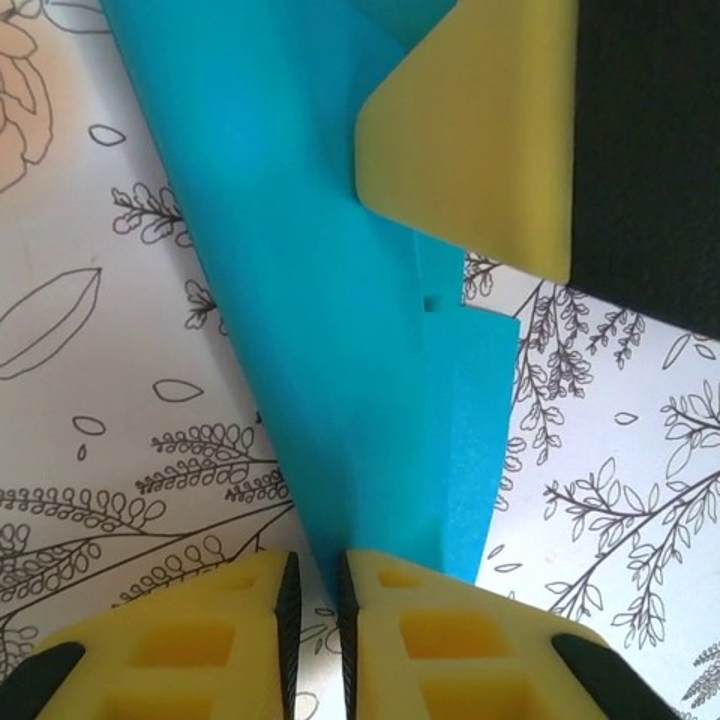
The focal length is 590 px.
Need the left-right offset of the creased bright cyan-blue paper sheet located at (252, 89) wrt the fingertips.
Left 0.009 m.
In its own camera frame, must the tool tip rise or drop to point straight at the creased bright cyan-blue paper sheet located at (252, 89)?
Up.
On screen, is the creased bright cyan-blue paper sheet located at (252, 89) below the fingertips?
No.
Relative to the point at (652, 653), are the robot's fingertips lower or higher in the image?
Higher.
